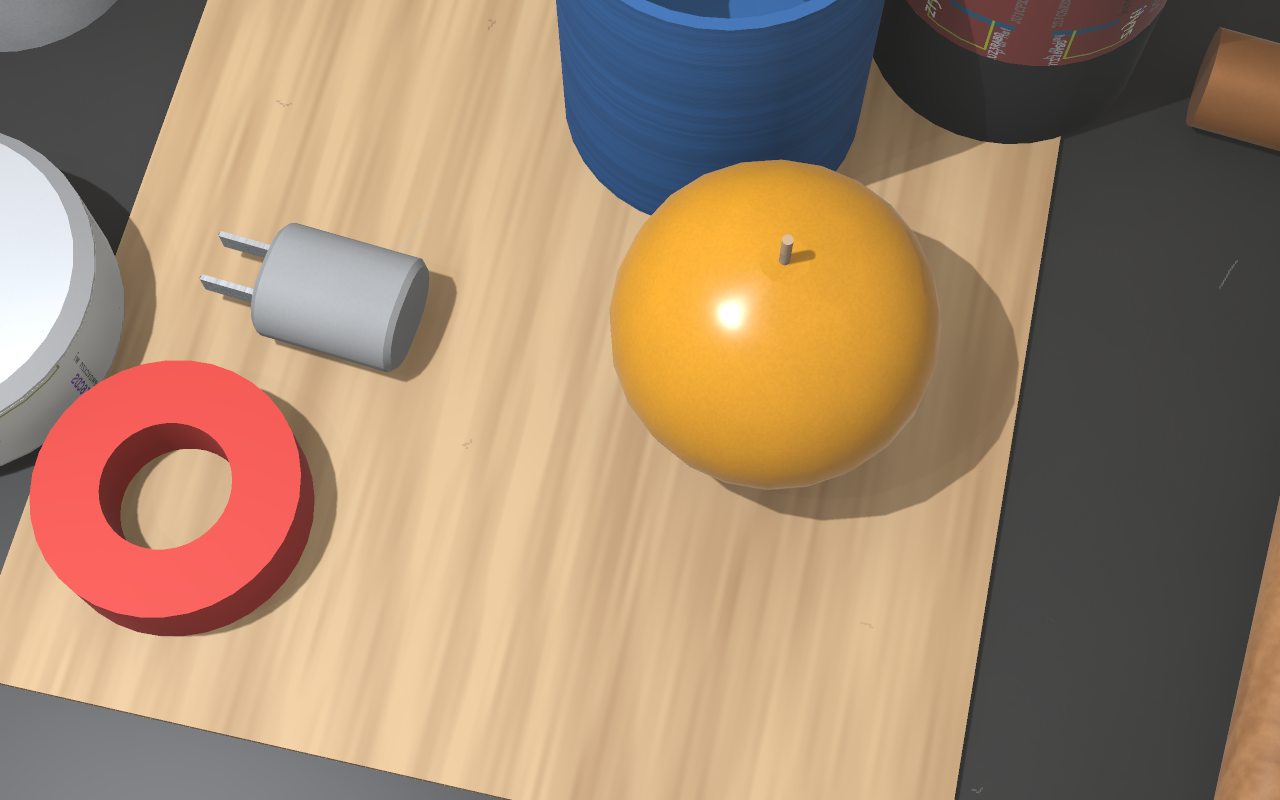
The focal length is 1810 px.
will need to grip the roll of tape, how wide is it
The width across the roll of tape works out to 68 mm.

